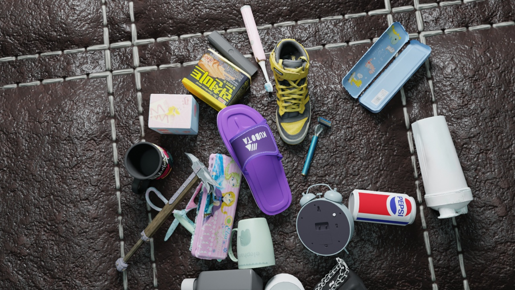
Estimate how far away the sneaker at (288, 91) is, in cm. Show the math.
Edges: (288, 39), (292, 145)
True size across the line of sight ≈ 24.0 cm
Apparent size = √((292 − 288)² + (145 − 39)²) = 106 px
Focal length ≈ 370 px
Distance from the camera = focal length × true size / apparent size = 370 × 24.0 / 106 = 83.8 cm
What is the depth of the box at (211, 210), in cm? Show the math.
Edges: (227, 155), (207, 259)
True size across the line of sight ≈ 24.3 cm
Apparent size = √((227 − 207)² + (259 − 155)²) = 106 px
Distance from the camera = focal length × true size / apparent size = 370 × 24.3 / 106 = 84.8 cm
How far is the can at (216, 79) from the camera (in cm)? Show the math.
Edges: (195, 65), (240, 97)
True size across the line of sight ≈ 13.1 cm
Apparent size = √((240 − 195)² + (97 − 65)²) = 55 px
Distance from the camera = focal length × true size / apparent size = 370 × 13.1 / 55 = 88.1 cm
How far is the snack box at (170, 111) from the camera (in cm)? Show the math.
Edges: (148, 114), (198, 114)
True size across the line of sight ≈ 11.6 cm
Apparent size = 198 − 148 = 50 px
Distance from the camera = focal length × true size / apparent size = 370 × 11.6 / 50 = 85.8 cm
